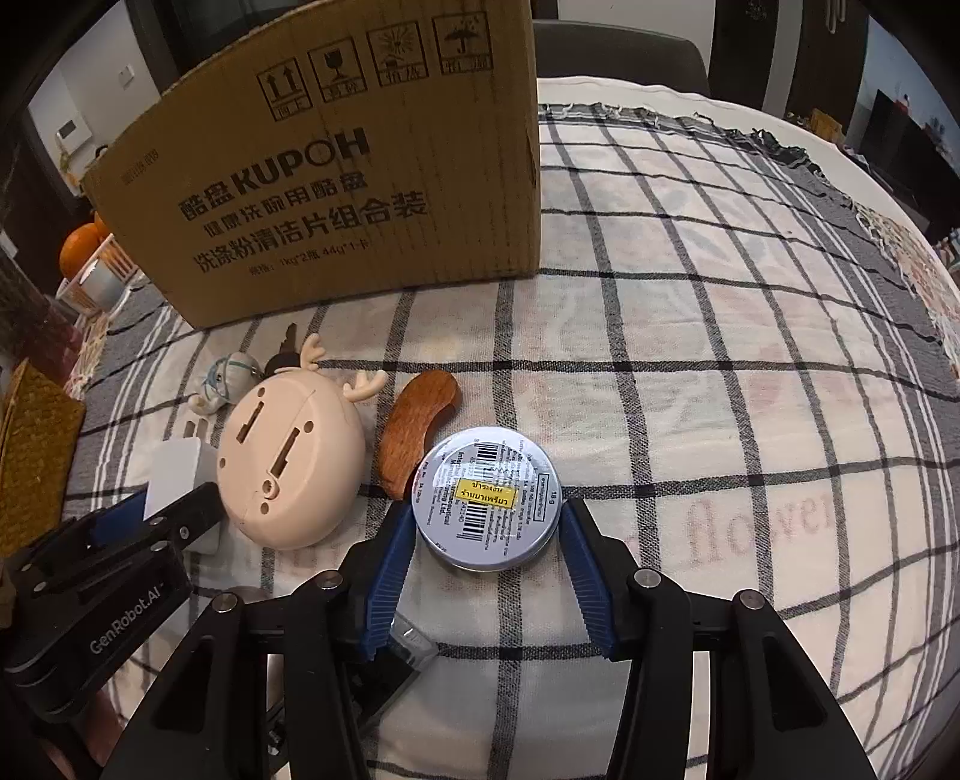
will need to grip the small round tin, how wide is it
Maybe 1.9 in.
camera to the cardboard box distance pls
Roughly 4.0 in from the viewpoint.
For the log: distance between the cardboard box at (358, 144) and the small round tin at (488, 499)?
~5.2 in
